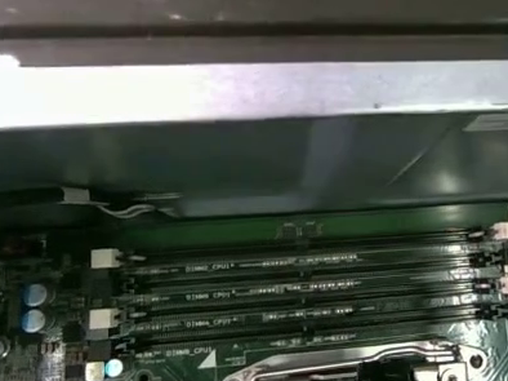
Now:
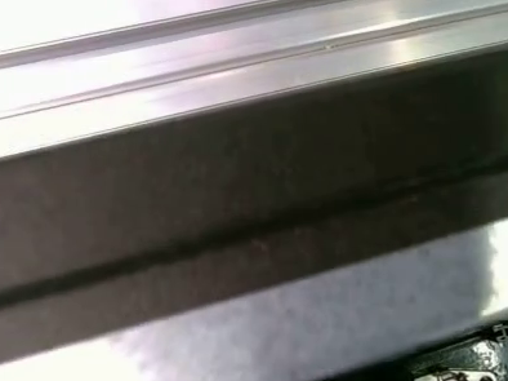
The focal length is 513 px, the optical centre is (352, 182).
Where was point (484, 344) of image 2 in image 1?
[480, 323]
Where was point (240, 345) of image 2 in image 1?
[348, 85]
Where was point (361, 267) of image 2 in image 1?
[419, 63]
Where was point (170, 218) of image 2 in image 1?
[326, 10]
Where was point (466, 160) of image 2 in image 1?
[487, 20]
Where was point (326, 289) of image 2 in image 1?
[398, 69]
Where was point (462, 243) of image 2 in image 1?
[477, 65]
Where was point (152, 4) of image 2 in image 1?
out of view
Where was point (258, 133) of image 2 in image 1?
out of view
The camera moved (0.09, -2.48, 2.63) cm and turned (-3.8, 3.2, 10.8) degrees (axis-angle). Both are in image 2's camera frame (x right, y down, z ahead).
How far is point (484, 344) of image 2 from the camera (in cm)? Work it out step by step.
Match in image 1: (480, 323)
Lens distortion: small
Without the rotation = (480, 323) rotated by (3.8, -3.2, -10.8) degrees = (469, 263)
Disparity in y = 263 − 344 = -81 px
Pixels from centre = 263 − 182 = 81 px
Depth = (focal length × move down − pixels from centre × move ahead) / disparity = (513 × (-2.48) − 81 × 2.63) / (-81) = (-1272.24 − 213.03) / (-81) = -1485.27 / (-81) = 18.3 cm
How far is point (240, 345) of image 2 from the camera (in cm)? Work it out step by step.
Match in image 1: (348, 85)
Lens distortion: small
Without the rotation = (348, 85) rotated by (3.8, -3.2, -10.8) degrees = (298, 54)
Disparity in y = 54 − 345 = -291 px
Pixels from centre = 54 − 182 = -128 px
Depth = (focal length × move down − pixels from centre × move ahead) / disparity = (513 × (-2.48) − (-128) × 2.63) / (-291) = (-1272.24 − (-336.64)) / (-291) = -935.6 / (-291) = 3.2 cm
